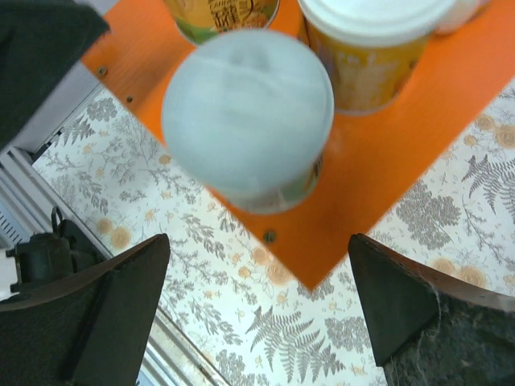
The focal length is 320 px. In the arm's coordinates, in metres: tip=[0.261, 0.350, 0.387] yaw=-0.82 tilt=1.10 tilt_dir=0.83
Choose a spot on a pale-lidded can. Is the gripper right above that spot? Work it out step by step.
Pale-lidded can: at (248, 112)
Where the gripper would land: (267, 241)
Offset right in the image ≈ 0.004 m
Offset up in the image ≈ 0.042 m
Image right, in the arm's axes = (cos(yaw), sin(yaw)) = (cos(-0.82), sin(-0.82)) = (0.682, -0.731)
Image up, in the arm's axes = (-sin(yaw), cos(yaw)) = (0.731, 0.682)
Move = offset right * image right + offset up * image up = 0.004 * (0.682, -0.731) + 0.042 * (0.731, 0.682) = (0.033, 0.026) m
New position = tip + move = (0.261, 0.350) + (0.033, 0.026) = (0.294, 0.376) m
Length of the move = sqrt(0.033^2 + 0.026^2) = 0.042 m
Lined up (within 0.02 m)? 0.042 >= 0.02, so no
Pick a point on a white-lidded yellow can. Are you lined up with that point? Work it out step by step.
White-lidded yellow can: at (366, 56)
Where the gripper would land: (267, 241)
Offset right in the image ≈ 0.050 m
Offset up in the image ≈ 0.070 m
Image right, in the arm's axes = (cos(yaw), sin(yaw)) = (cos(-0.82), sin(-0.82)) = (0.682, -0.731)
Image up, in the arm's axes = (-sin(yaw), cos(yaw)) = (0.731, 0.682)
Move = offset right * image right + offset up * image up = 0.050 * (0.682, -0.731) + 0.070 * (0.731, 0.682) = (0.085, 0.011) m
New position = tip + move = (0.261, 0.350) + (0.085, 0.011) = (0.346, 0.361) m
Length of the move = sqrt(0.085^2 + 0.011^2) = 0.086 m
Lined up (within 0.02 m)? 0.086 >= 0.02, so no
